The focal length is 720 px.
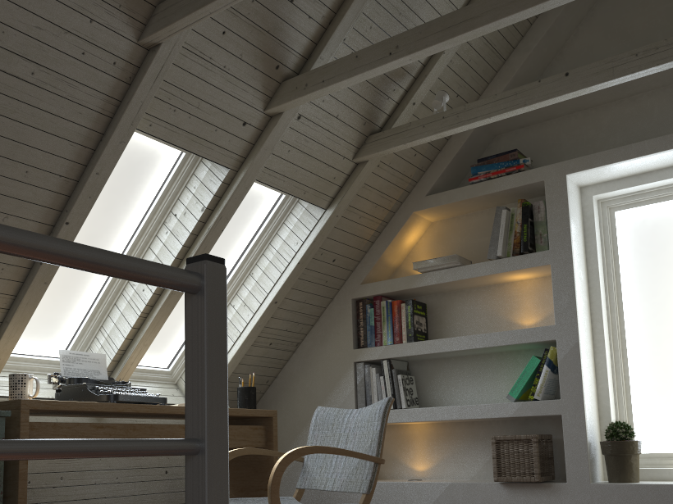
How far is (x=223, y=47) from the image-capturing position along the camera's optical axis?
252 cm

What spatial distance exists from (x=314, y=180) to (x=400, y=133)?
408 millimetres

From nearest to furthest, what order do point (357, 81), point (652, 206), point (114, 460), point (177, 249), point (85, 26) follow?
point (85, 26) < point (357, 81) < point (177, 249) < point (114, 460) < point (652, 206)

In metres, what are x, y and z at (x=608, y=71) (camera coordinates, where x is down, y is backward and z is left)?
(-0.62, -2.69, -0.95)

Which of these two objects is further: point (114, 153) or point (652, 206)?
point (652, 206)

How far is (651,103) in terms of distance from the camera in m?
3.32

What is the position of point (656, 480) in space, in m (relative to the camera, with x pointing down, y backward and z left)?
(0.95, -2.95, -1.33)

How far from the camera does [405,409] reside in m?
3.45

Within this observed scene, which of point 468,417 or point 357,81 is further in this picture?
point 468,417

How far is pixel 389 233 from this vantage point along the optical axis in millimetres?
3714

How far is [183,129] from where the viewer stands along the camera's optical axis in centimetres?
260

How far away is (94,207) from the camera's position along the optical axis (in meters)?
2.86

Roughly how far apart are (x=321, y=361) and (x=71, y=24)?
2.17 meters

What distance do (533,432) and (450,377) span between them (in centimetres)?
49

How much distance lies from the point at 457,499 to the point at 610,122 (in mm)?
1836

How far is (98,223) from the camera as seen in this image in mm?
2917

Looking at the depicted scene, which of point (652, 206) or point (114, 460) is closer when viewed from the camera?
point (114, 460)

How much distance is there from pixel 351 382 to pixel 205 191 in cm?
132

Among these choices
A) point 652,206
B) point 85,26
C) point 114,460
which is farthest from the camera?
point 652,206

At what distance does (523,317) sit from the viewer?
3431 mm

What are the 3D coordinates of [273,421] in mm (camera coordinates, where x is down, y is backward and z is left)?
(789, -3287, 292)

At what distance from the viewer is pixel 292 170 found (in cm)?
307

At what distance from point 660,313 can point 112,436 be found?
2389 mm
